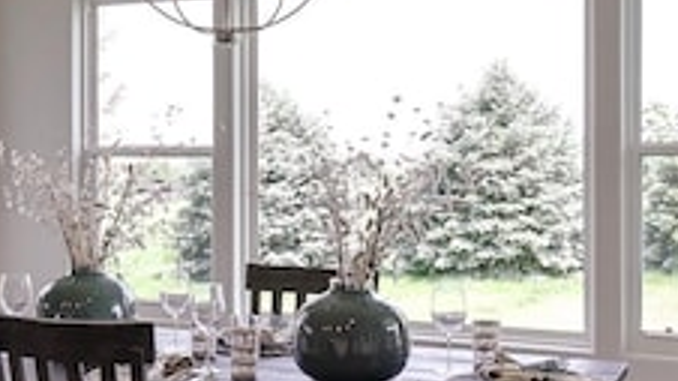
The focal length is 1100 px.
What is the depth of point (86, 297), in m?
3.20
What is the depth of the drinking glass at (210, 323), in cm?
322.5
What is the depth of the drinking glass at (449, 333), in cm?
300.4
